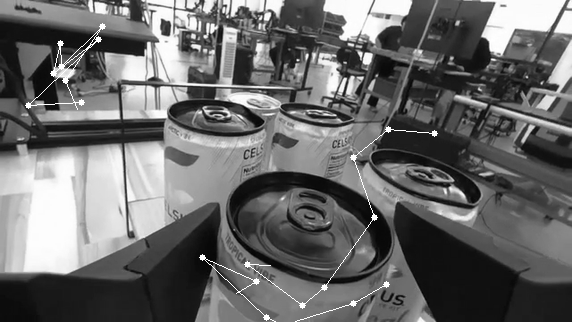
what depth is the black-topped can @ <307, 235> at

Around 90mm.

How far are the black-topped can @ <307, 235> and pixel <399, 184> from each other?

Around 63mm.

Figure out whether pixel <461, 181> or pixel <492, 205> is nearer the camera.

Pixel <461, 181>.

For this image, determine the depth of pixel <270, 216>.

Around 95mm.

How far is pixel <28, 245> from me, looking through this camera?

Around 302mm.

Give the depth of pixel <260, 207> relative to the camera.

Around 99mm.

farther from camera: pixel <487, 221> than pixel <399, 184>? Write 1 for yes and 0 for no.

1

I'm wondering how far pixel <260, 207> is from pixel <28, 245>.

Around 340mm.

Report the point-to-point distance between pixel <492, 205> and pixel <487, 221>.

Around 343mm.

